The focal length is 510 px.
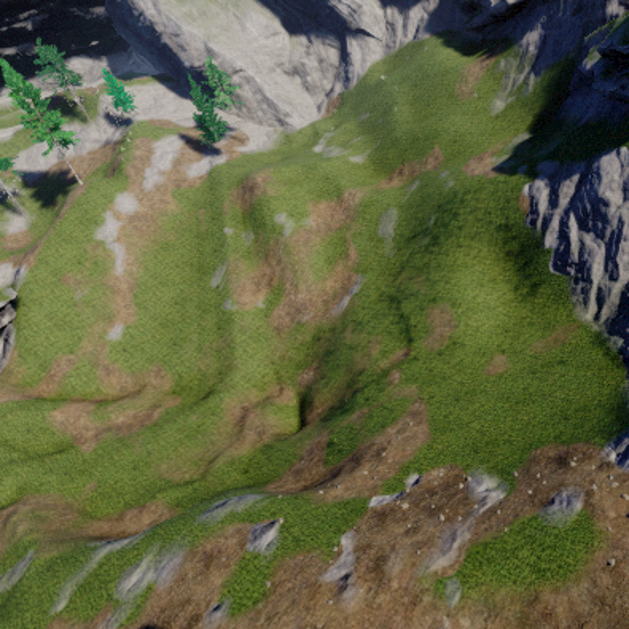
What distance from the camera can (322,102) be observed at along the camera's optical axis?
74463 mm

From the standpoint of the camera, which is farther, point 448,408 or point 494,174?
point 494,174

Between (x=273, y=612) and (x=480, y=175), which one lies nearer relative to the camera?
(x=273, y=612)

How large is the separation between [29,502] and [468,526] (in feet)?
99.9

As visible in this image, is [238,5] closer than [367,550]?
No

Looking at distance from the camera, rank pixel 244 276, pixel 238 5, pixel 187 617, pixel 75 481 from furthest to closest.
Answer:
pixel 238 5 > pixel 244 276 > pixel 75 481 > pixel 187 617

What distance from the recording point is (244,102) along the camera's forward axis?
72.3 metres

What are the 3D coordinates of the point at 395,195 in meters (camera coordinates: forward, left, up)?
(51.22, -8.52, 12.53)

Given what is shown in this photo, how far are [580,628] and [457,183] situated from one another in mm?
35411

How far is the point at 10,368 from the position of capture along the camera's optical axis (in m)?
51.9

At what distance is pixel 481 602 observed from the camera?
18.3 metres

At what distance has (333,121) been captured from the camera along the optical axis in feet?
229

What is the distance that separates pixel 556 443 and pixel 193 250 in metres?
45.1

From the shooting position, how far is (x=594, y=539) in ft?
58.9

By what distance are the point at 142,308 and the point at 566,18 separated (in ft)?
171

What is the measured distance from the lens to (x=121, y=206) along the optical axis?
62.4m

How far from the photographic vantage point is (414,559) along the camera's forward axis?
822 inches

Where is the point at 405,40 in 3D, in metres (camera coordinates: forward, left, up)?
(67.27, -12.89, 38.82)

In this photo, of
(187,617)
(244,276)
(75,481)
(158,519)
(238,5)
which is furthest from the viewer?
(238,5)

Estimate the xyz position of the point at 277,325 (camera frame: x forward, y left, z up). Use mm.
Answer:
(49069, 3298, -783)

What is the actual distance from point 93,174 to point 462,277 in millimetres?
54631

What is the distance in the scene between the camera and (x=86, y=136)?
73.6 m

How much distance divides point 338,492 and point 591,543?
12666mm
